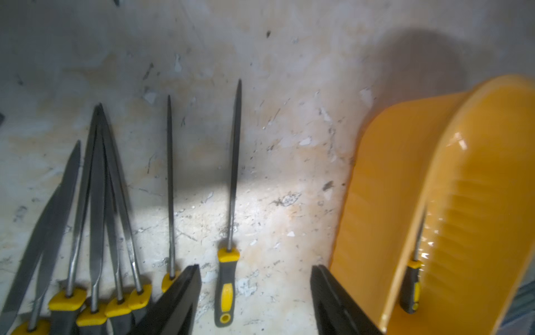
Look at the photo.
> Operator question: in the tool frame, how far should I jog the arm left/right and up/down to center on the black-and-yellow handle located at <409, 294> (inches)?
Right 6.5 inches; down 4.7 inches.
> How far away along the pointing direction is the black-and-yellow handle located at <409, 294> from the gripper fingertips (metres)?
0.061 metres.
